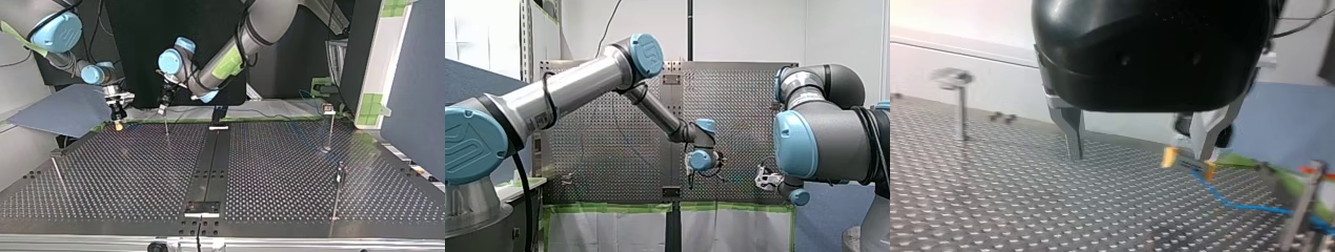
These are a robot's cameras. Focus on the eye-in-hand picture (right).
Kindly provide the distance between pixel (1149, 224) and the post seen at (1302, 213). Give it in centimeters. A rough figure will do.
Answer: approximately 22cm
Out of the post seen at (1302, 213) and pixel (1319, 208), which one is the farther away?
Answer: pixel (1319, 208)
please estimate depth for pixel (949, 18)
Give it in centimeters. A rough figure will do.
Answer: approximately 129cm
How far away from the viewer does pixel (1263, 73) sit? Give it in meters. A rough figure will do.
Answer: approximately 1.19m
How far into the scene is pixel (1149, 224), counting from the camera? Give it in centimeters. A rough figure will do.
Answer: approximately 39cm
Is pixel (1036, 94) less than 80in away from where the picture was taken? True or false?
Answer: true
